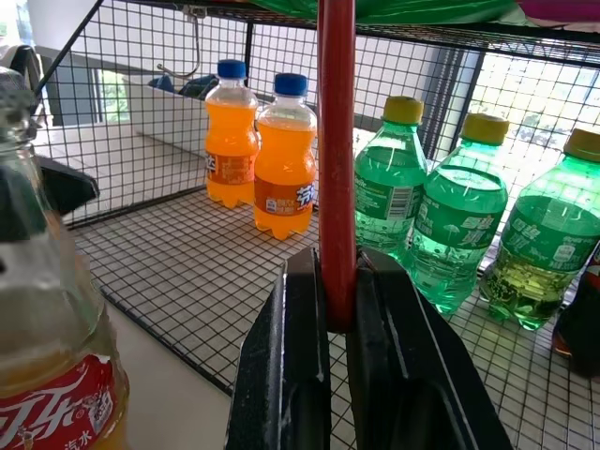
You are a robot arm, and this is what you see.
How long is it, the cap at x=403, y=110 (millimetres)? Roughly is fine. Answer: 29mm
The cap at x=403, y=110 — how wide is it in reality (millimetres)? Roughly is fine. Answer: 21mm
